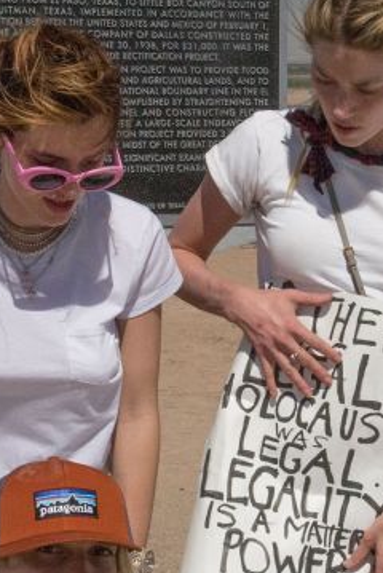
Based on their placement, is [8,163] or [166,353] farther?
[166,353]

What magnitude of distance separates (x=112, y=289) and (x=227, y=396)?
1.28 feet

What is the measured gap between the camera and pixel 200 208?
294 cm

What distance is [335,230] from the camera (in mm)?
2766

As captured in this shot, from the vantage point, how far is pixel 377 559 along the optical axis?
107 inches

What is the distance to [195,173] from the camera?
6604mm

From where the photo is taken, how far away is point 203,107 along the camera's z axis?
21.6 ft

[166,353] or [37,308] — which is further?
[166,353]

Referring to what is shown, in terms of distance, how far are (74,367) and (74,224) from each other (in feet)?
0.89

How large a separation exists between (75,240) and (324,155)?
0.54m

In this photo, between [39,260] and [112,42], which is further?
[112,42]

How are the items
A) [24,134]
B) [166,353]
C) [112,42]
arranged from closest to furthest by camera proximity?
[24,134] → [112,42] → [166,353]

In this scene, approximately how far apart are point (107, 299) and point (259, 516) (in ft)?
1.79

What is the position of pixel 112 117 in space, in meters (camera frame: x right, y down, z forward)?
(-0.14, -0.29, 2.46)

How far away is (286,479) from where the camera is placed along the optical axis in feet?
9.14

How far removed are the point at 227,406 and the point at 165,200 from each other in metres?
3.82

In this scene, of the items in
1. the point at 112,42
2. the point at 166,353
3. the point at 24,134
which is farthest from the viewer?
the point at 166,353

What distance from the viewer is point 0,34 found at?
266cm

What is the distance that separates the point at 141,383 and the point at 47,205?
387mm

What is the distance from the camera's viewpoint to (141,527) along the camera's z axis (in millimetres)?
2623

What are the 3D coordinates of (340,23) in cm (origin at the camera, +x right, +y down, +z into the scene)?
(27, -47, 257)

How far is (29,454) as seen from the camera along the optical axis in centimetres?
250

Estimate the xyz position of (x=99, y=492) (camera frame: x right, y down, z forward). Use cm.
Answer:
(-14, 32, 224)
